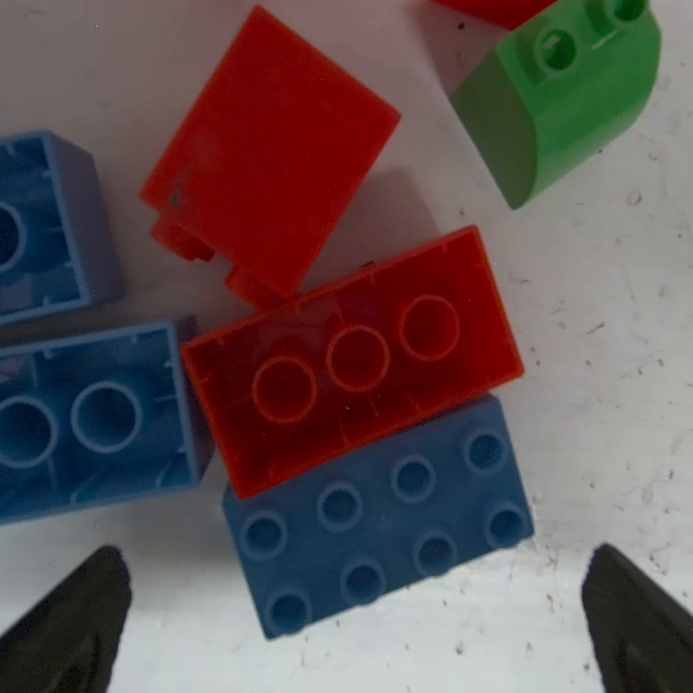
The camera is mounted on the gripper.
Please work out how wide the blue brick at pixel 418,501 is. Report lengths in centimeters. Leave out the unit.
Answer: 3.0
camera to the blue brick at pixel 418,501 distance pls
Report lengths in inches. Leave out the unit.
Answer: 4.0
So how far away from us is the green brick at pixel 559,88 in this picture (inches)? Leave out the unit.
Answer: 3.6
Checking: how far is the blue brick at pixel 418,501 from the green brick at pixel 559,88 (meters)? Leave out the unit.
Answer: 0.084
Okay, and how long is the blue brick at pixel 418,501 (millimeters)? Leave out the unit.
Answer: 62
